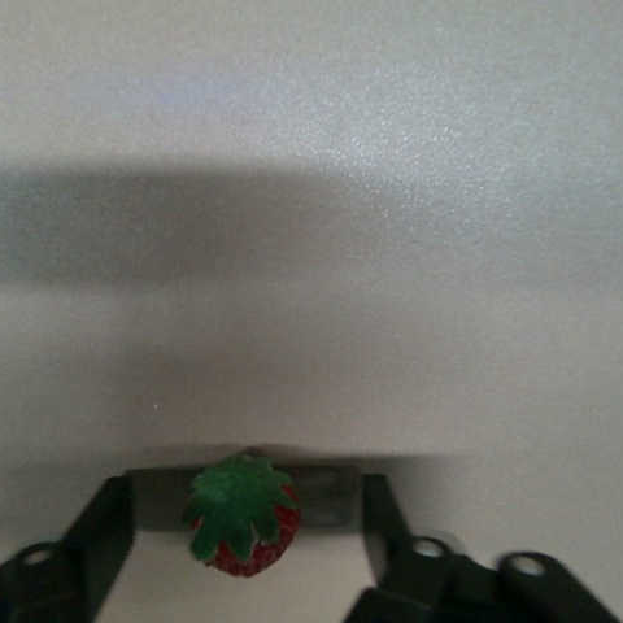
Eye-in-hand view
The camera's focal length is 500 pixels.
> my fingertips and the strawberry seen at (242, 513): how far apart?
0.034 metres.
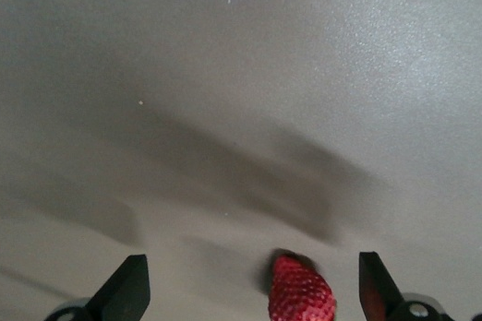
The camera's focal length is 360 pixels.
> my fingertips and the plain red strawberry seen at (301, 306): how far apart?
0.028 metres.
